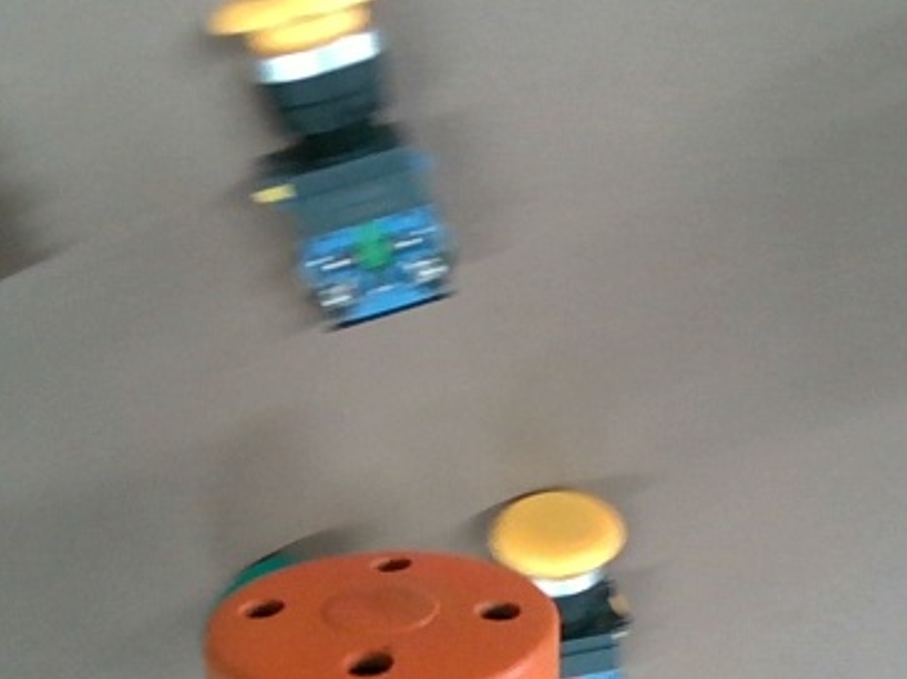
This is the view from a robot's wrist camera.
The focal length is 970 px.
**Question:** How far away does the yellow-capped button located at 562,533 sit from the point where this was shot?
**Answer:** 29.0 centimetres

**Question:** The yellow-capped button located at 562,533: how wide?
**Answer:** 4.0 centimetres

